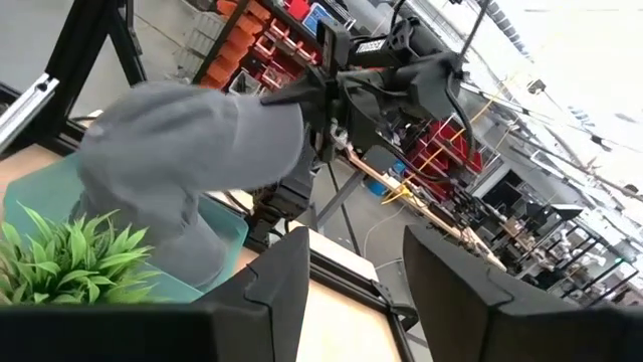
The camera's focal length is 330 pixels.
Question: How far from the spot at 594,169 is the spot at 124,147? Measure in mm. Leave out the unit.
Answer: 6189

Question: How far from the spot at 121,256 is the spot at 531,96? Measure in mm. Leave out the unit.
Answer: 5592

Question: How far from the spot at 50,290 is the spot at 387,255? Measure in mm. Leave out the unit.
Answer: 3274

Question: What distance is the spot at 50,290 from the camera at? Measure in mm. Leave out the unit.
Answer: 225

